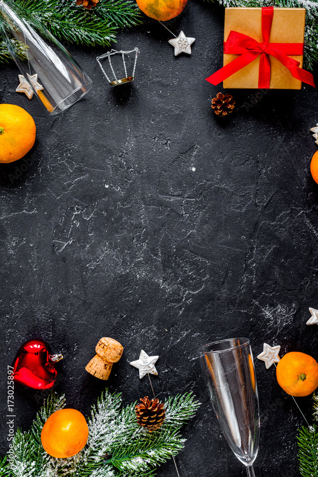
- distance from pixel (x=129, y=285) to the white fabric star ornament at (x=145, y=364): 96 mm
- real distance the pine cone at (x=150, y=413) to the champagne cork at (x=105, y=357): 81 mm
- range to the pine cone at (x=150, y=413): 572 mm
- point-to-point distance the red glass heart ornament at (x=35, y=365)–the tangerine at (x=65, y=433): 81 mm
- the red glass heart ornament at (x=35, y=365) camera depth: 569 mm
- 3D dist pixel (x=153, y=122) to pixel (x=87, y=311): 240 mm
